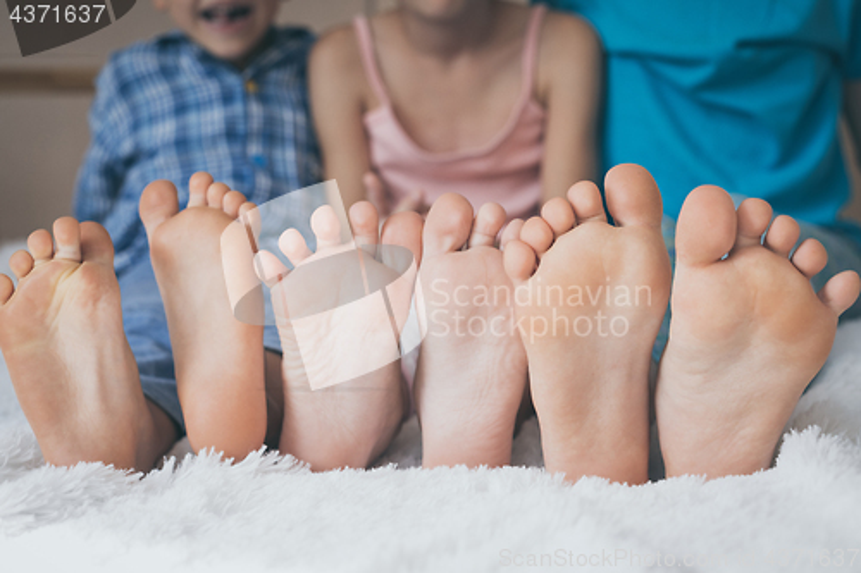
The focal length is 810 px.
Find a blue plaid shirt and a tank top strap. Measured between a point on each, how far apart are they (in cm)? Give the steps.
Blue plaid shirt: at (195, 129), depth ≈ 103.0 cm
Tank top strap: at (532, 49), depth ≈ 100.9 cm
Difference across the image ≈ 43.6 cm
Depth difference = 103.0 - 100.9 = 2.1 cm
Straight-line distance = √(difference across the image² + depth difference²) = √(43.6² + 2.1²) = 43.7 cm
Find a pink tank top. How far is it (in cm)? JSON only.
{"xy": [462, 167], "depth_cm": 102.1}
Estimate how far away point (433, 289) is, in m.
0.671
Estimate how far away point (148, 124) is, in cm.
104.9
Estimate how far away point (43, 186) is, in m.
1.409
